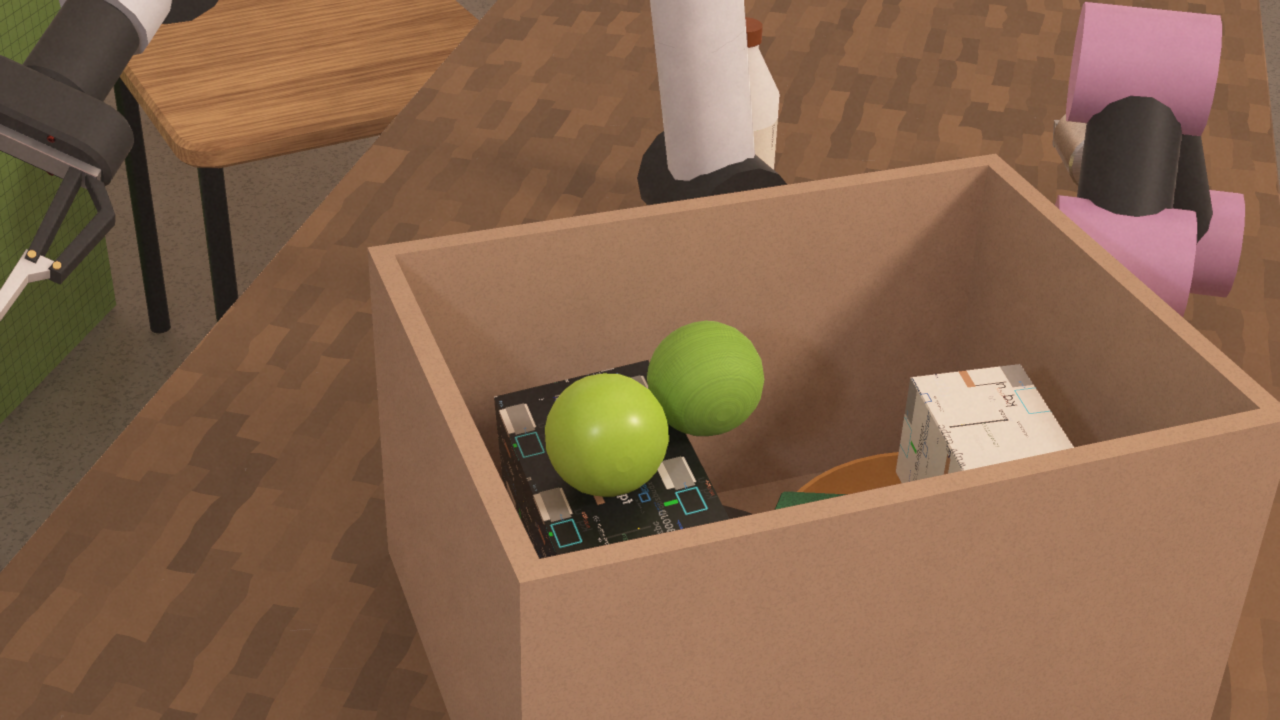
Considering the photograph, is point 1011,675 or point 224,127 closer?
point 1011,675

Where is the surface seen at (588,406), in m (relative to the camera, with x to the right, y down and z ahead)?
(-0.026, 0.024, 0.892)

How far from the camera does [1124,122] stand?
107.8 cm

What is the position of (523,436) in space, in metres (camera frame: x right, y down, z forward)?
(-0.064, 0.042, 0.966)

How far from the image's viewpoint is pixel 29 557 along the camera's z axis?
3.564 ft

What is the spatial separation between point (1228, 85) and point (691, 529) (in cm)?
115.4

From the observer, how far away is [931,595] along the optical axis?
2.759 ft

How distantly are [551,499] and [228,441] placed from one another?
352 mm

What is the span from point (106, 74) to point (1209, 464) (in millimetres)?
662

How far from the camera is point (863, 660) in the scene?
0.85 m

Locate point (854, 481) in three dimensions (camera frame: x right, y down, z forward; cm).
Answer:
(13.1, 7.4, 106.9)

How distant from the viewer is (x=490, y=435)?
3.490 feet

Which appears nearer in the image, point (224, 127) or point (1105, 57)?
point (1105, 57)

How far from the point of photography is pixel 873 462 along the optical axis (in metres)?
1.07

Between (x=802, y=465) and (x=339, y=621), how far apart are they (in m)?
0.33

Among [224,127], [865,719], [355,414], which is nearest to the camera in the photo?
[865,719]

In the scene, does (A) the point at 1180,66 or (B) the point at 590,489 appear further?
(A) the point at 1180,66

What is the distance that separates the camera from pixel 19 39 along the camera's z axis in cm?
213.0

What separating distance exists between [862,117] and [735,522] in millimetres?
926

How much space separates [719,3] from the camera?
3.496ft

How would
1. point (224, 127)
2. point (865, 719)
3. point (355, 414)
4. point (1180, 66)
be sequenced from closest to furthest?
1. point (865, 719)
2. point (1180, 66)
3. point (355, 414)
4. point (224, 127)

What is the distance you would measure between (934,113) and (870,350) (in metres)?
0.58

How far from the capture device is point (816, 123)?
1.63 metres
